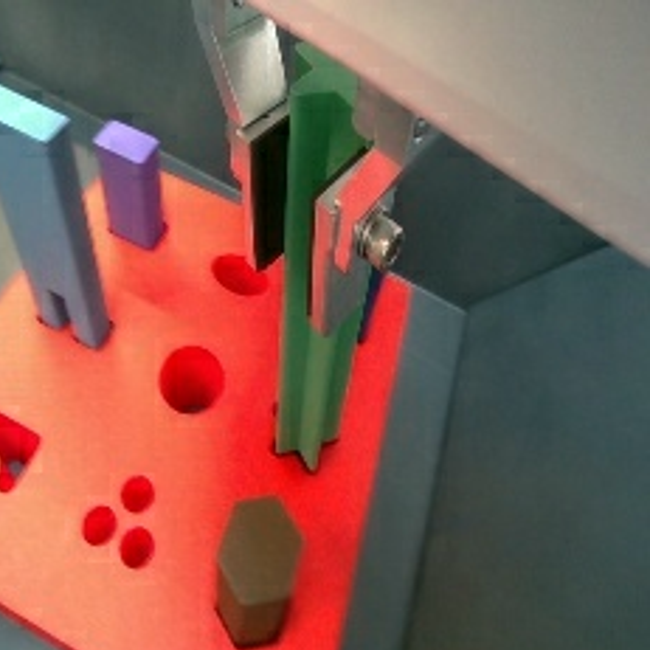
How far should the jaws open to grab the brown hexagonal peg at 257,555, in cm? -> 2.8cm
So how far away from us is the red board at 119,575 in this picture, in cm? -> The depth is 19.9cm.
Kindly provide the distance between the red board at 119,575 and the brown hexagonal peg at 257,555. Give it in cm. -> Roughly 7.8cm in a straight line.
